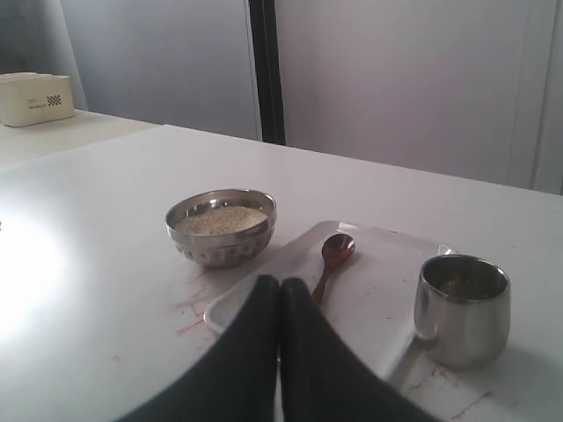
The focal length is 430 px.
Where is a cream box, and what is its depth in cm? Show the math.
Pixel: (35, 99)
Endpoints: (37, 73), (37, 123)
Apparent size = 123 - 73 = 50 px
Actual size ~ 19.6 cm
Depth = focal length * actual size / apparent size = 430 * 19.6 / 50 = 168.6 cm
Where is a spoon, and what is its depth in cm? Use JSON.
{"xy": [335, 250], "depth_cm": 54.5}
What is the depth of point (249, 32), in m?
1.401
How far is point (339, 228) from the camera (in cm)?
61.8
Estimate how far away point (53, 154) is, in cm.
116.9
